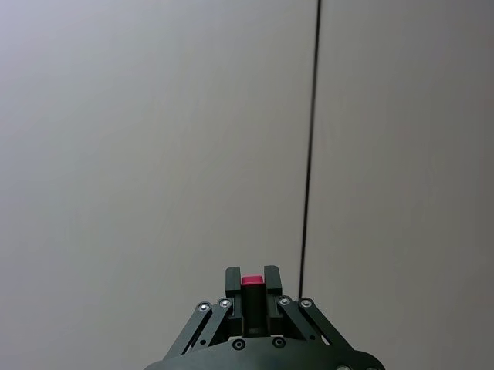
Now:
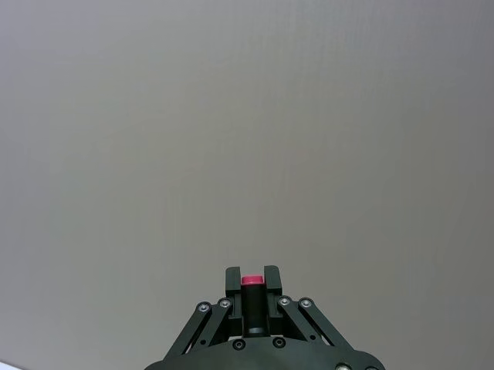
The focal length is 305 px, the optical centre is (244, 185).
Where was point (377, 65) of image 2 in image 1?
[145, 202]
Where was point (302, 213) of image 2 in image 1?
[112, 304]
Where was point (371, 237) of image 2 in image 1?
[162, 317]
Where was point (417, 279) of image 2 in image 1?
hidden
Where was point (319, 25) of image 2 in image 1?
[104, 175]
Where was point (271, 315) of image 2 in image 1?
on the gripper
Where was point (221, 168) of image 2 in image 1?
[45, 274]
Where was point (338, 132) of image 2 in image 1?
[127, 246]
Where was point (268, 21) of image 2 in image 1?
[68, 170]
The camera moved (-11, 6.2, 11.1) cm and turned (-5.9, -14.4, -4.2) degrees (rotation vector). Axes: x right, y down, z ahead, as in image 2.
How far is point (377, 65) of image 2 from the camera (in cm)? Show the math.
In image 1: (145, 202)
Lens distortion: small
Without the rotation = (145, 202) rotated by (5.9, 14.4, 4.2) degrees = (225, 166)
Shift in x = 225 - 377 = -152 px
Pixels from centre = 225 - 244 = -19 px
Depth = (focal length × move right - pixels from centre × move ahead) / shift = (305 × (-11) - (-19) × 11.1) / (-152) = (-3355 - (-210.9)) / (-152) = -3144.1 / (-152) = 20.7 cm
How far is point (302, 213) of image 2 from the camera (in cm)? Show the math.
In image 1: (112, 304)
Lens distortion: small
Without the rotation = (112, 304) rotated by (5.9, 14.4, 4.2) degrees = (192, 256)
Shift in x = 192 - 302 = -110 px
Pixels from centre = 192 - 244 = -52 px
Depth = (focal length × move right - pixels from centre × move ahead) / shift = (305 × (-11) - (-52) × 11.1) / (-110) = (-3355 - (-577.2)) / (-110) = -2777.8 / (-110) = 25.3 cm
